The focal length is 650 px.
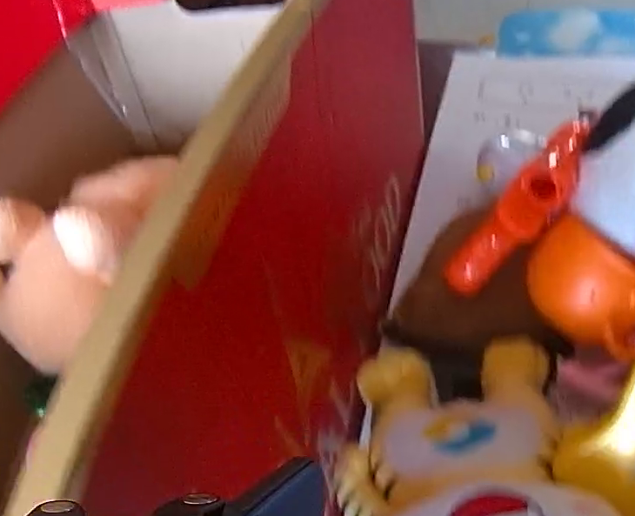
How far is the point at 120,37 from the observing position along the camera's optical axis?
18.16 inches

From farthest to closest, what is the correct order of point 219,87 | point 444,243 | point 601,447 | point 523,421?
point 219,87 > point 444,243 > point 523,421 > point 601,447

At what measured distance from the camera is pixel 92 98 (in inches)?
18.36

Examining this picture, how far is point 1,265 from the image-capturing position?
38.3 centimetres

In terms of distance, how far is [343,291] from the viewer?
1.020 ft

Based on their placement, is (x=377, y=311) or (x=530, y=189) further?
(x=377, y=311)

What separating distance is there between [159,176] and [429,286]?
7.31 inches

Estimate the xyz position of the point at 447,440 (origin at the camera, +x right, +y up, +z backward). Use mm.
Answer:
(50, -73, -249)

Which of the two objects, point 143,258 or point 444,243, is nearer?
point 143,258

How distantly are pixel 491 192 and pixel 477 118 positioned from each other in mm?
130

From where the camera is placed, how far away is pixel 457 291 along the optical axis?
33.6 cm

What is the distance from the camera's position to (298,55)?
22.2cm

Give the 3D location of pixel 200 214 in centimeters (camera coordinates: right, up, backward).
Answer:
(-3.1, 1.1, -17.0)

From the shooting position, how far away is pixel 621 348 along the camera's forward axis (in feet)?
0.903

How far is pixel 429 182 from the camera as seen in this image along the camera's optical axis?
17.70 inches

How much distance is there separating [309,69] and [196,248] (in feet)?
0.317

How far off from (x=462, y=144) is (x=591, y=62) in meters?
0.166

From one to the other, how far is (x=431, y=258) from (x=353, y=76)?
0.409 feet

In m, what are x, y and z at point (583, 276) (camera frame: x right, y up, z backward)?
(0.123, -0.008, -0.285)

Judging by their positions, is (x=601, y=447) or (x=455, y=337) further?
(x=455, y=337)

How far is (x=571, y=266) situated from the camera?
0.951 feet

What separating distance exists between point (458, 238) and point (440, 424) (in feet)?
0.452

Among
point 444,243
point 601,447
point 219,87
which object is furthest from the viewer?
point 219,87
